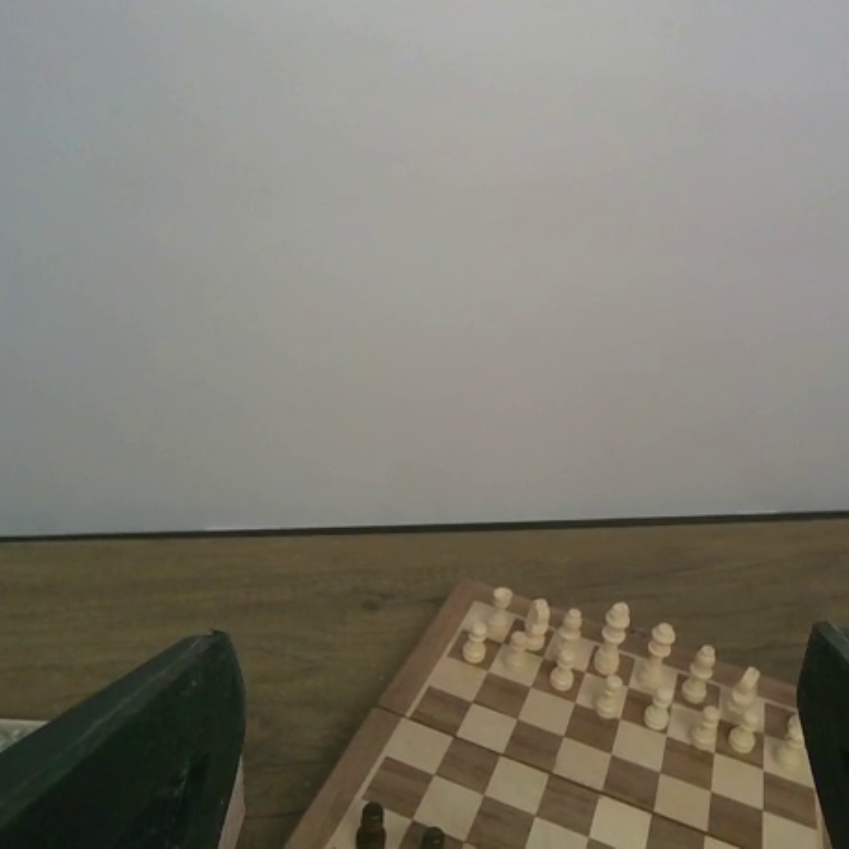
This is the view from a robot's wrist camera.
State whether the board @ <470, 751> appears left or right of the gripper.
Left
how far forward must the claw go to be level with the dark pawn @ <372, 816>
0.170 meters
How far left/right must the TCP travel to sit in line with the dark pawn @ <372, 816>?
Left by 0.074 meters
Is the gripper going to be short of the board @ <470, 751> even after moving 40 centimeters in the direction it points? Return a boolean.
False
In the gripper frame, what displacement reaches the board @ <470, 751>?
Left by 0.029 meters, then down by 0.296 meters, then forward by 0.236 meters
